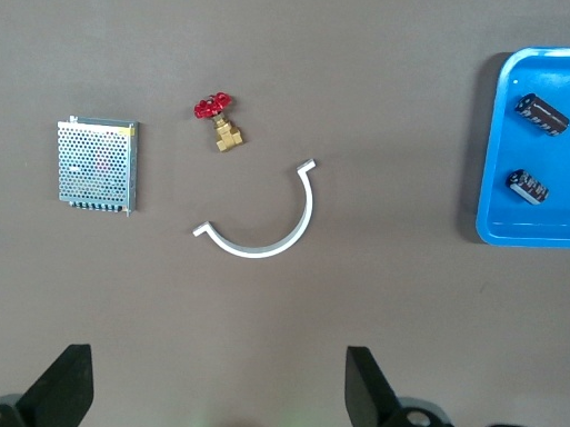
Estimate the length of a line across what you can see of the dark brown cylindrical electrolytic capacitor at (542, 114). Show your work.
Physical size ≈ 6.9 cm
Opposite edges: (520, 99), (563, 130)
Size in the image = √((563 - 520)² + (130 - 99)²) = 53 px
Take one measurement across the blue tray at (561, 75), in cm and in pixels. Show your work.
Physical size ≈ 26.6 cm
Opposite edges: (537, 48), (537, 246)
Size in the image = 246 - 48 = 198 px
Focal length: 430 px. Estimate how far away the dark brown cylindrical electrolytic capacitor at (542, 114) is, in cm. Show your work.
Distance from the camera = focal length · physical size / size in the image = 430 · 6.9 / 53 = 56.0 cm
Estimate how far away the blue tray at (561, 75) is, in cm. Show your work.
Distance from the camera = focal length · physical size / size in the image = 430 · 26.6 / 198 = 57.8 cm
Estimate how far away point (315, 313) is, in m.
0.67
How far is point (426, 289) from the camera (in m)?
0.66
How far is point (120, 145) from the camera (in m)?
0.58
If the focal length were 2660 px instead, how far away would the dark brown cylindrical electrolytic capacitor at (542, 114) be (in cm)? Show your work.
Distance from the camera = focal length · physical size / size in the image = 2660 · 6.9 / 53 = 346.3 cm
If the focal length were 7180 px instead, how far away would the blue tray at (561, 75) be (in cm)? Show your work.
Distance from the camera = focal length · physical size / size in the image = 7180 · 26.6 / 198 = 964.6 cm
